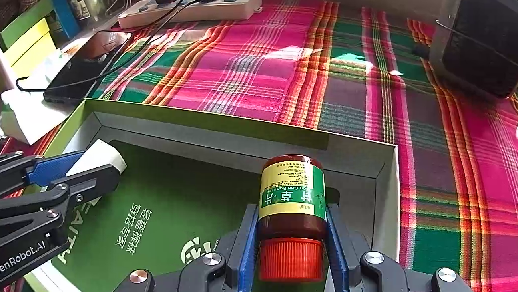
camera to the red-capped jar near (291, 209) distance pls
Close to 9.9cm.
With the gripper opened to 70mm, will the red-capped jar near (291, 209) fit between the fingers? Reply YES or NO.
YES
